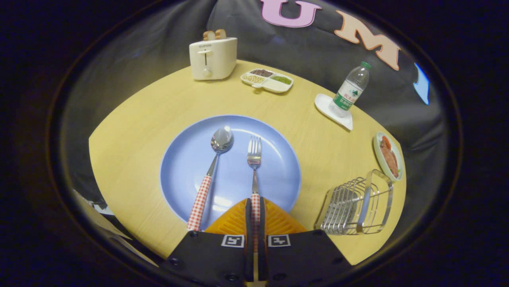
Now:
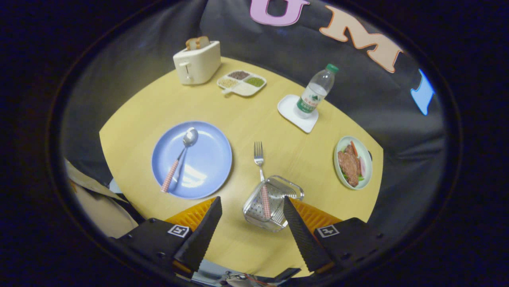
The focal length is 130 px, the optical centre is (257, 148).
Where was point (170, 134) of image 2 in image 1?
[190, 132]
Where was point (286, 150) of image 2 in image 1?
[340, 149]
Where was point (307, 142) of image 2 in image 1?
[351, 140]
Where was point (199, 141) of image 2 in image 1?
[236, 143]
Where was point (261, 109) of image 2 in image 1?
[298, 106]
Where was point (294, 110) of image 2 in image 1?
[331, 108]
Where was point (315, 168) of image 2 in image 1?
[366, 166]
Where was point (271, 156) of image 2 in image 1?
[329, 156]
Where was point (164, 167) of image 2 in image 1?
[183, 183]
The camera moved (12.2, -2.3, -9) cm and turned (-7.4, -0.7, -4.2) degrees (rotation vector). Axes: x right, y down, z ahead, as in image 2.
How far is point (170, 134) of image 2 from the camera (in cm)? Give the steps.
Same point in image 1: (190, 132)
Lens distortion: too large to triangulate
Depth ≈ 29.6 cm
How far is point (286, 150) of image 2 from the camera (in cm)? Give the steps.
Same point in image 1: (340, 149)
Lens distortion: too large to triangulate
Depth ≈ 35.6 cm
